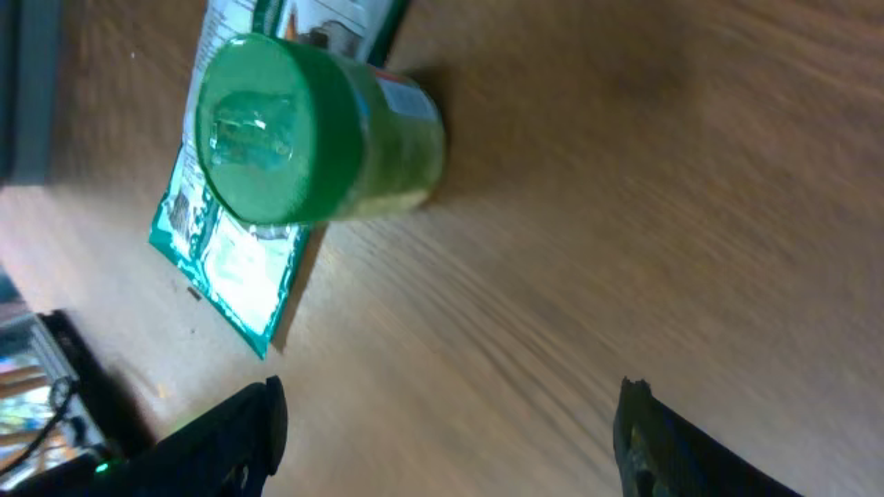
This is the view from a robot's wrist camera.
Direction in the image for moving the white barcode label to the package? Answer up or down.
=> down
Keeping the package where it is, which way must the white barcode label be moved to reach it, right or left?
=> left
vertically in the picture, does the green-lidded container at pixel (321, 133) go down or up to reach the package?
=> down
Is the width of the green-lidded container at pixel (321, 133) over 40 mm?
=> yep
